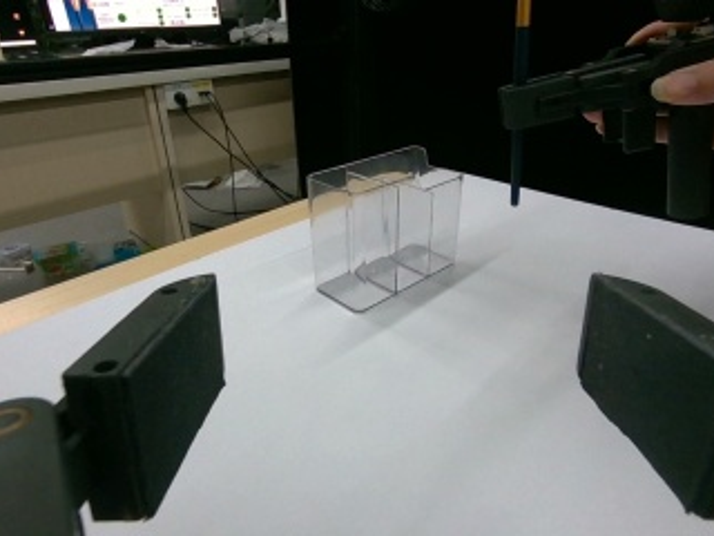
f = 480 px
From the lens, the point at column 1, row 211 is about 133.3 cm away.
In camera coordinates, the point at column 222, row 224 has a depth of 182.2 cm.
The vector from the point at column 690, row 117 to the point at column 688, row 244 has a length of 25.6 cm.
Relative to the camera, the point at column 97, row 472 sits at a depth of 6.6 cm.
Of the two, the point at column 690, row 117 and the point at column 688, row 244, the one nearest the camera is the point at column 690, row 117.
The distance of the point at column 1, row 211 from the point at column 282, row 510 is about 147.7 cm.
